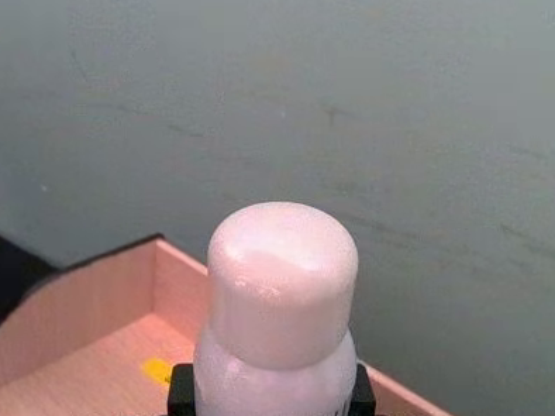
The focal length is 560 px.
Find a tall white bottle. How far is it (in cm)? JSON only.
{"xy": [276, 356], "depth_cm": 12.1}
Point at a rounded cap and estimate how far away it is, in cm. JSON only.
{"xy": [282, 258], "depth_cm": 11.5}
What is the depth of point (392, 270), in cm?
33.2
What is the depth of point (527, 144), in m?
0.267
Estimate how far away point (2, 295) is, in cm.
49.2
